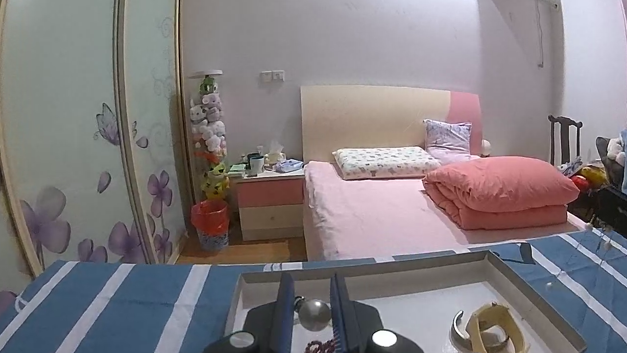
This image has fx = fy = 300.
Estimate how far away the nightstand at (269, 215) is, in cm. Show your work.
True size ≈ 46.4 cm
Opposite edges: (267, 171), (271, 239)
Apparent size = √((271 - 267)² + (239 - 171)²) = 68 px
Distance from the camera = focal length · true size / apparent size = 300 · 46.4 / 68 = 204.7 cm
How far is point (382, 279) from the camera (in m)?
0.344
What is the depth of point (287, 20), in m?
1.867
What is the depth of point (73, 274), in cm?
36.3
